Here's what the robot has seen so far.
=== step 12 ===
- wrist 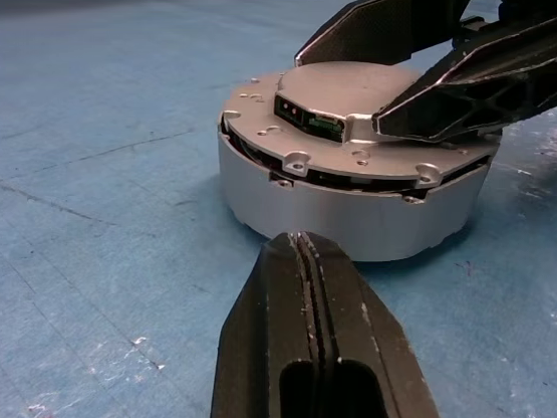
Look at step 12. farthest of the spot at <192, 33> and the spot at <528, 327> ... the spot at <192, 33>
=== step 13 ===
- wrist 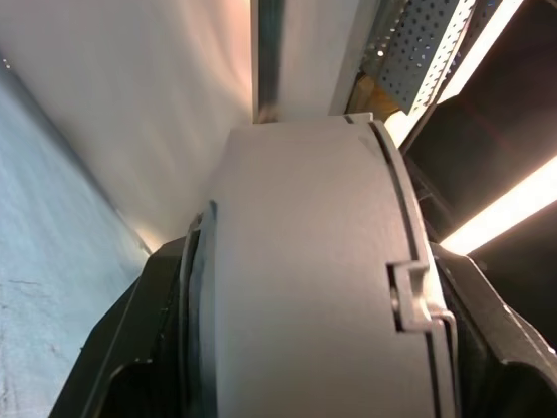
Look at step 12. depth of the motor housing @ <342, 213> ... 11.1 centimeters
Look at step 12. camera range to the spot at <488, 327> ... 11.4 centimeters
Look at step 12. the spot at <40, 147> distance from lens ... 18.4 centimeters
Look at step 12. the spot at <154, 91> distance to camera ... 25.2 centimeters
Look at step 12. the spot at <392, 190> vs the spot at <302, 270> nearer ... the spot at <302, 270>
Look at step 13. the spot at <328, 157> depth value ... 7.5 centimeters
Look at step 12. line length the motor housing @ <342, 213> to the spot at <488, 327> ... 5.3 centimeters
